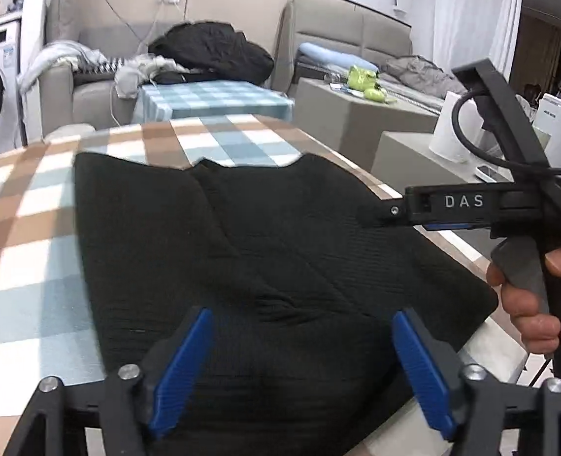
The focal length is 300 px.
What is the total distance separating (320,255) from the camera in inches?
11.66

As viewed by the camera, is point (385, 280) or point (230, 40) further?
point (230, 40)

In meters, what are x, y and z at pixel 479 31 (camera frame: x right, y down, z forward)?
(2.176, -2.233, 2.370)

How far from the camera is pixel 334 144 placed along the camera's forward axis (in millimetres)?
1089

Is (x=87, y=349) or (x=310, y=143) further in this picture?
(x=310, y=143)

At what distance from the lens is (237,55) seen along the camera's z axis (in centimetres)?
177.9

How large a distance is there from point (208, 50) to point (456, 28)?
9.382ft

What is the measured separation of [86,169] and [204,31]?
197.4cm

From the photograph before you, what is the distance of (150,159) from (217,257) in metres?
0.292

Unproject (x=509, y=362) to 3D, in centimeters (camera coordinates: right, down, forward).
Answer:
(22.0, 13.1, 21.5)

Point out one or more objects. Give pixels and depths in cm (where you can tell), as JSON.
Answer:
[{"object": "checked tablecloth", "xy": [15, 216]}, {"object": "black ribbed garment", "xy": [261, 241], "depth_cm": 30.3}]

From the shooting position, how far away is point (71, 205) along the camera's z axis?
0.340m

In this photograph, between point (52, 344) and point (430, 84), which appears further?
point (430, 84)

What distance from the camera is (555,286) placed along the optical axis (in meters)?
0.138

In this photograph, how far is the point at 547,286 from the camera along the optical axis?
142 millimetres

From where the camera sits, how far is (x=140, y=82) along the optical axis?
153.6cm

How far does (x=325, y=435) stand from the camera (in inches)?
5.95

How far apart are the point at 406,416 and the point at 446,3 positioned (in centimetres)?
410.6
